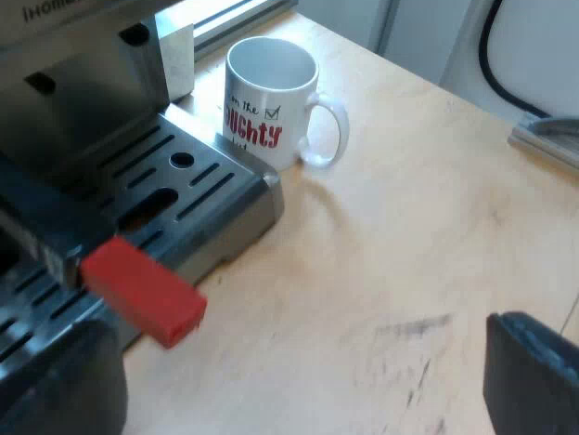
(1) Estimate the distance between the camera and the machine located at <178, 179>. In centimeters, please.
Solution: 42.9 centimetres
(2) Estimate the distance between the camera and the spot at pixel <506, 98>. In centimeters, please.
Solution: 131.5 centimetres
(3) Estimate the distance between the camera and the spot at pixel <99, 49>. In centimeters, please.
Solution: 39.3 centimetres
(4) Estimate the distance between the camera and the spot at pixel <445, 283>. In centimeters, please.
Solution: 47.0 centimetres
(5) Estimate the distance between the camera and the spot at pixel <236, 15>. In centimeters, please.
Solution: 64.6 centimetres
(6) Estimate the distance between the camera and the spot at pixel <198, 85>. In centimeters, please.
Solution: 60.2 centimetres
